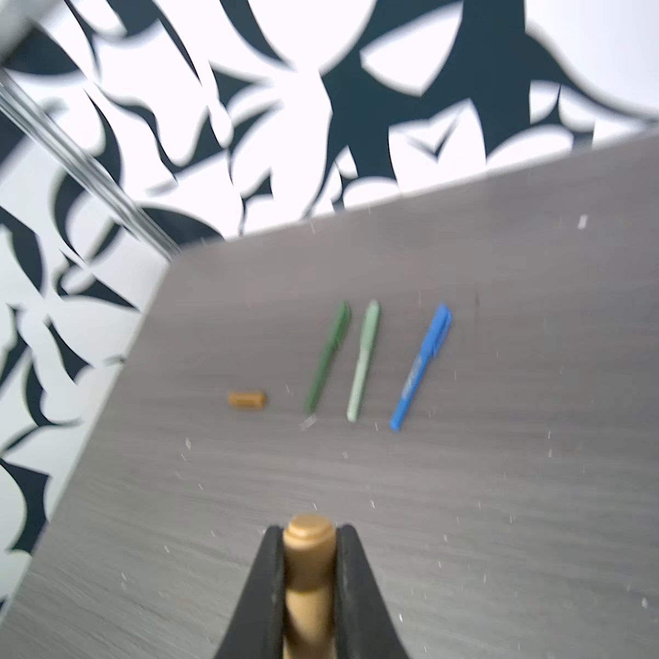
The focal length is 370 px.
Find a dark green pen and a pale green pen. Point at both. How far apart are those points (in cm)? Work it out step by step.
Dark green pen: pixel (328, 356), depth ≈ 45.7 cm
Pale green pen: pixel (362, 360), depth ≈ 42.5 cm
Gap in the image plane ≈ 3.8 cm
Depth gap = 45.7 - 42.5 = 3.2 cm
Total distance = sqrt(gap in the image plane^2 + depth gap^2) = sqrt(3.8^2 + 3.2^2) = 5.0 cm
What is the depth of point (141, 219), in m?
0.78
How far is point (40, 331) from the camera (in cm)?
64.0
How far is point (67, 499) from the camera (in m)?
0.57
